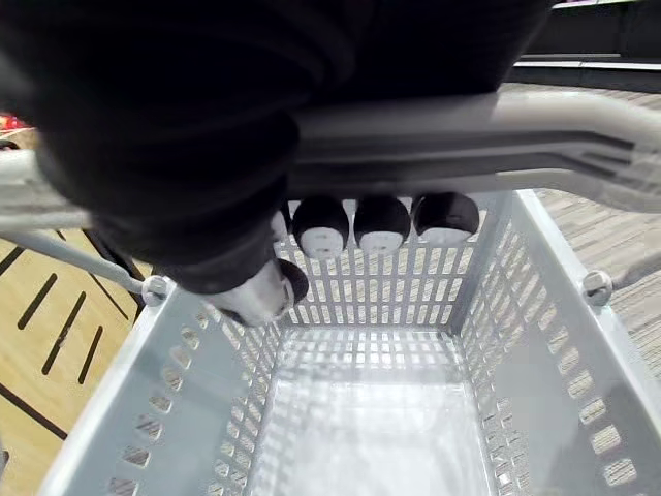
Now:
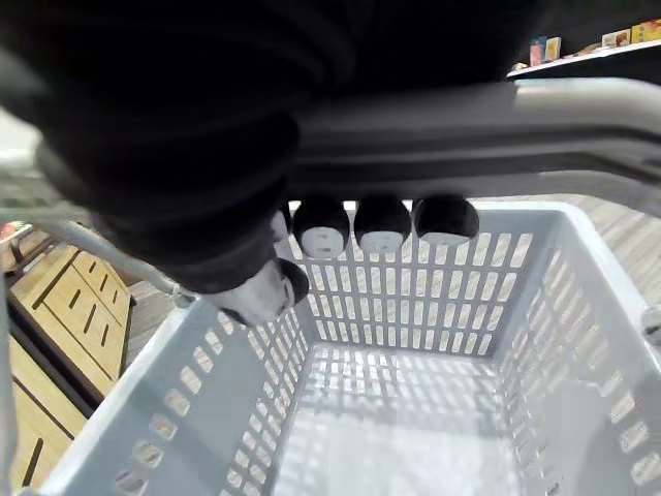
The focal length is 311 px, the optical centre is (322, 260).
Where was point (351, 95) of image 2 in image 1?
on the gripper
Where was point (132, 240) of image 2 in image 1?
on the gripper
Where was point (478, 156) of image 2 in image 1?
on the gripper
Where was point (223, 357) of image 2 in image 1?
hidden
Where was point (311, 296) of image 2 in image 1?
hidden
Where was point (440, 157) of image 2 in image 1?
on the gripper
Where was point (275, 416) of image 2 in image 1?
hidden
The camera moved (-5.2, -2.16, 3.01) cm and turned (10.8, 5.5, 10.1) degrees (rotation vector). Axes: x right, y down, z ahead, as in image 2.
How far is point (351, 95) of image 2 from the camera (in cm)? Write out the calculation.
Same point in image 1: it moves with the camera, so can't triangulate
Estimated depth ≈ 6.6 cm
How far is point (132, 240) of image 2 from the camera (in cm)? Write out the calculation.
Same point in image 1: it moves with the camera, so can't triangulate
Estimated depth ≈ 5.5 cm
